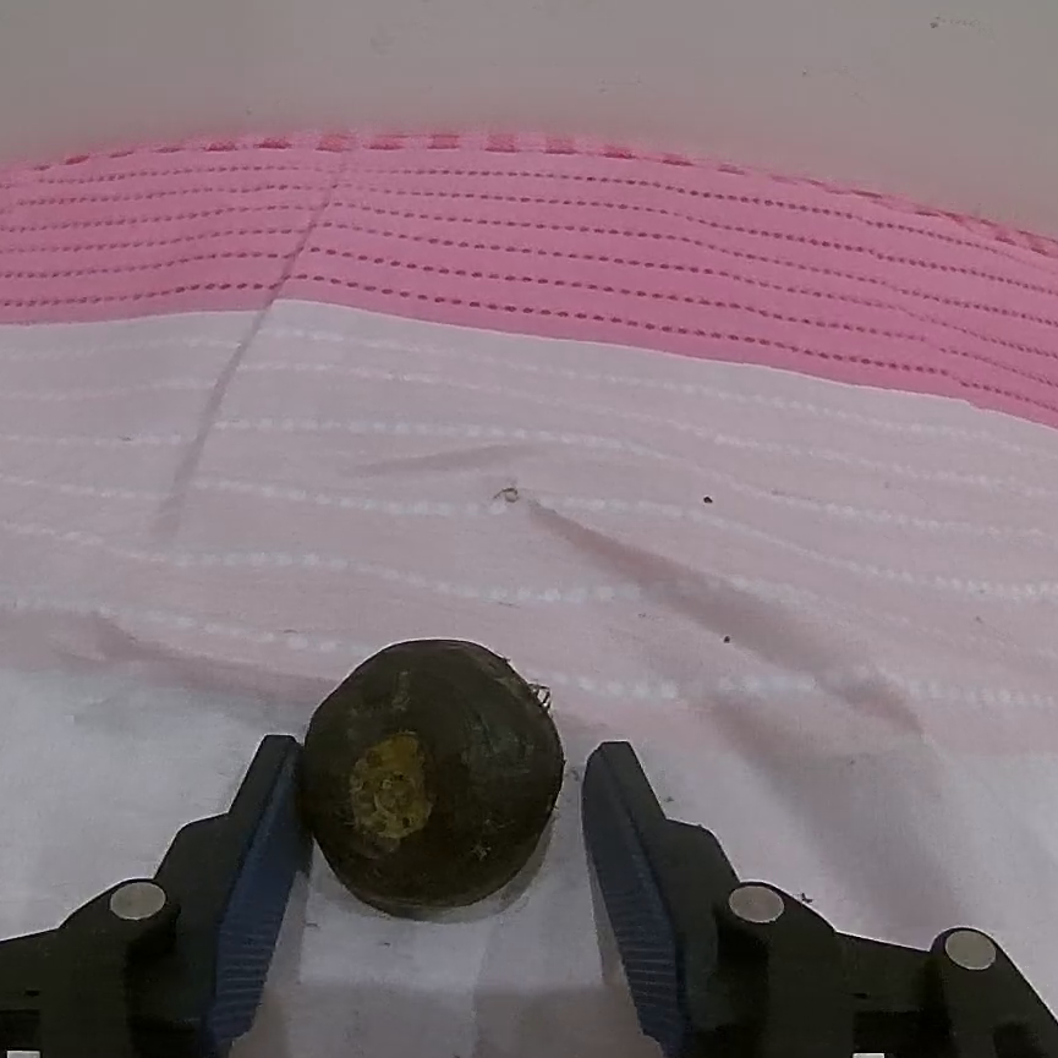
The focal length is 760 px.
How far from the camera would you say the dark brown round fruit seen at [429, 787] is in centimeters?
9.6 cm

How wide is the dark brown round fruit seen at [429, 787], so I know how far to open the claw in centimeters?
3.9 cm

